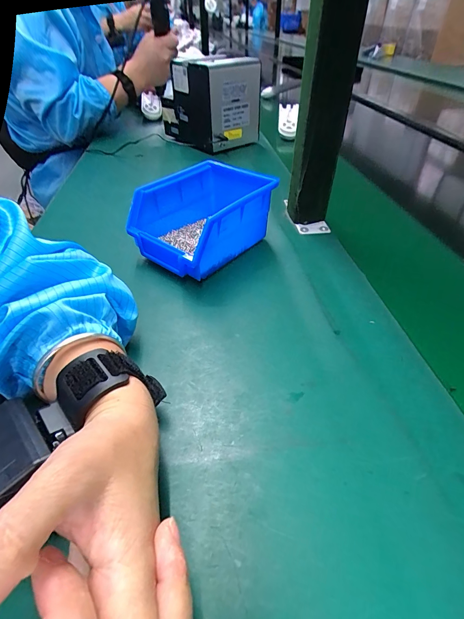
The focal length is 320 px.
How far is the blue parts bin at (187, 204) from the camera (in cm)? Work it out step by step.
Opposite edges: (126, 221), (267, 220)
Physical size ≈ 16.2 cm
Size in pixels = sqrt((267 - 126)^2 + (221 - 220)^2) = 141 px
Depth = focal length * physical size / size in pixels = 320 * 16.2 / 141 = 36.8 cm
